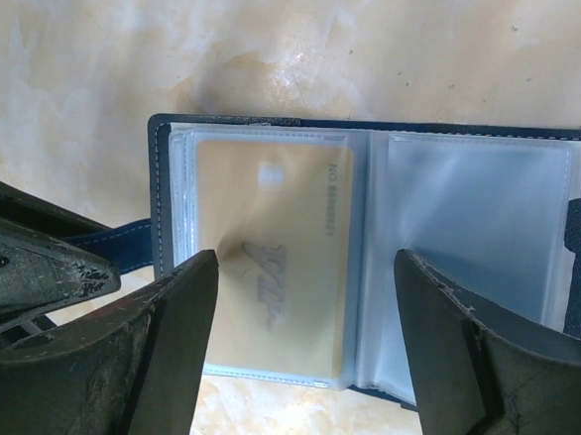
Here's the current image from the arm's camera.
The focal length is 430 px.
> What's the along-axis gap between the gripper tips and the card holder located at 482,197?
7 mm
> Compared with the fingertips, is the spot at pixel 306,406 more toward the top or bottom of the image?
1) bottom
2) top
1)
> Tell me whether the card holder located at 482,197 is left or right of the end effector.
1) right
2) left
1)
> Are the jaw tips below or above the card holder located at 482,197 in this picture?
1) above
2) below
2)
